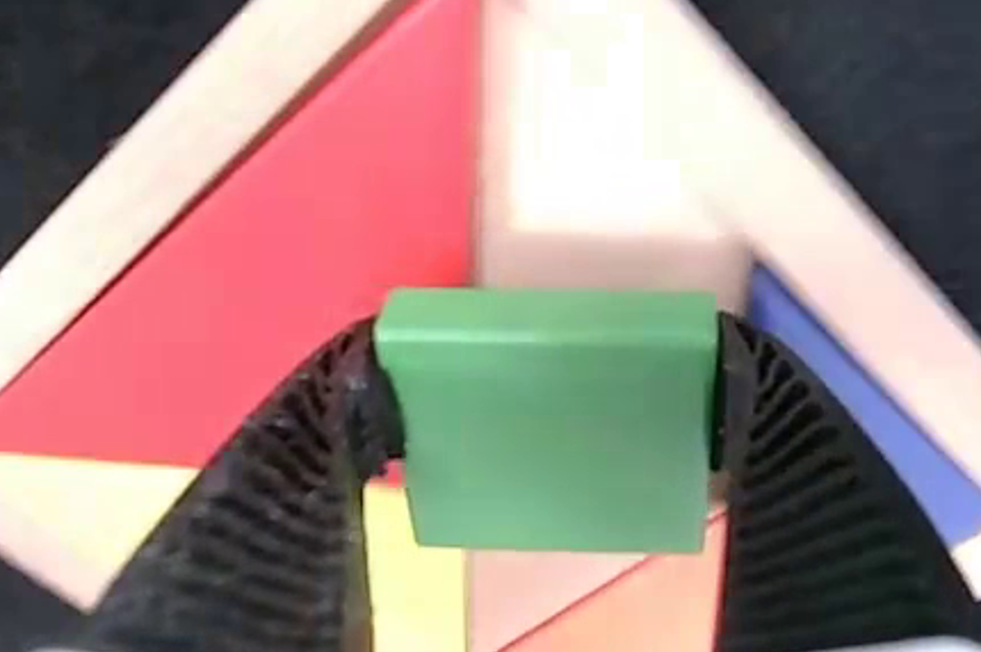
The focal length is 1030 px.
[request] In the wrist camera's frame, what's the left/right, up/down and forward/back translation from the green square at (x=553, y=404) to the red triangle at (x=350, y=208)? (in centimetres)
[reply] 2.6 to the left, 2.4 up and 0.6 forward
[request] Quick check: is the green square narrow enough for fingers that open to 9.1 cm?
[reply] yes
